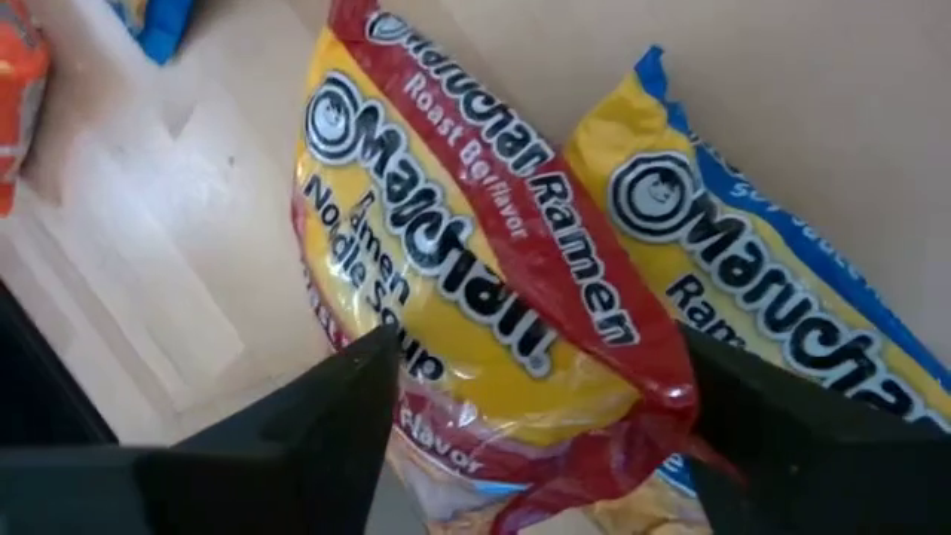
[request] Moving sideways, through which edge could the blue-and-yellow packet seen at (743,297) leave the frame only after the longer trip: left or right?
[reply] Left
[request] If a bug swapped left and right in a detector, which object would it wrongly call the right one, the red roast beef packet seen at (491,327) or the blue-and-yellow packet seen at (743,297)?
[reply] The red roast beef packet
